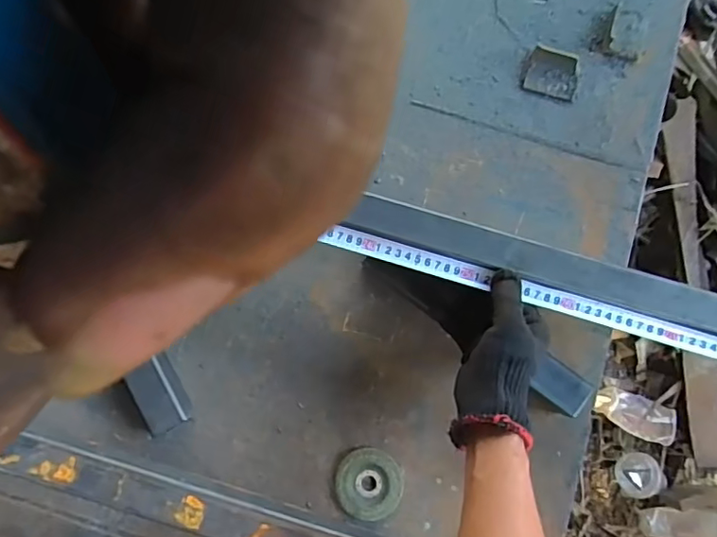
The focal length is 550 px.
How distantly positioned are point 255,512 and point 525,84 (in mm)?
542

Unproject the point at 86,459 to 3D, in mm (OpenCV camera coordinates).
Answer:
(-248, 175, 499)

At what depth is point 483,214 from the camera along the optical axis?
2.039 ft

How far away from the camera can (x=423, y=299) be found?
54.7cm

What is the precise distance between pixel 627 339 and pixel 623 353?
0.04 metres

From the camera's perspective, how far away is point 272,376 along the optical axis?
0.60 meters

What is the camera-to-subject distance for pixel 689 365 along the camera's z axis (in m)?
1.22

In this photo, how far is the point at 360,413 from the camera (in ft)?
1.94

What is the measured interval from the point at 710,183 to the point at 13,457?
1394 mm

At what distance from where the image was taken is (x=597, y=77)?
2.112 feet

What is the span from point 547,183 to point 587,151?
64mm

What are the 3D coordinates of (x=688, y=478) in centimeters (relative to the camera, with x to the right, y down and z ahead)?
(73.3, 46.8, 121.8)

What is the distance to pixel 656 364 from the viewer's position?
1259 millimetres

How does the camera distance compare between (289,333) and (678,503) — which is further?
(678,503)

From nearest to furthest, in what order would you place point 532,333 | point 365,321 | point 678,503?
1. point 532,333
2. point 365,321
3. point 678,503

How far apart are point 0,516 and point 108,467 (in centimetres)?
18.5

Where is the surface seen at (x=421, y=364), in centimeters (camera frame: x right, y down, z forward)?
(7.0, 10.6, 60.6)

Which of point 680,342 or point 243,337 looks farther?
point 243,337

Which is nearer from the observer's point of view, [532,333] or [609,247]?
[532,333]

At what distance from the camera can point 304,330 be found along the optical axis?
2.000 feet

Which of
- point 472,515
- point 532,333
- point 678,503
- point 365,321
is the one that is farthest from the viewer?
point 678,503

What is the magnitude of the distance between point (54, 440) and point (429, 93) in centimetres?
53.4

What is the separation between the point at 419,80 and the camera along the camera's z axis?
0.65 m
